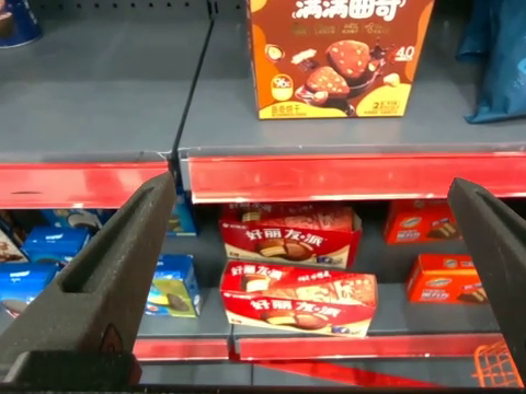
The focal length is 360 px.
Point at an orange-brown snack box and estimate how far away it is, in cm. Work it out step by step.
Position in the image: (340, 55)
Endpoints: (252, 59), (418, 59)
Span in the image = 418 - 252 = 166 px
Physical span: about 13.4 cm
Depth = focal length * physical span / span in the image = 360 * 13.4 / 166 = 29.1 cm
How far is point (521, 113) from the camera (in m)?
0.309
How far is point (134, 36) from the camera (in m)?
0.470
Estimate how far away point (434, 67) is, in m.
0.399
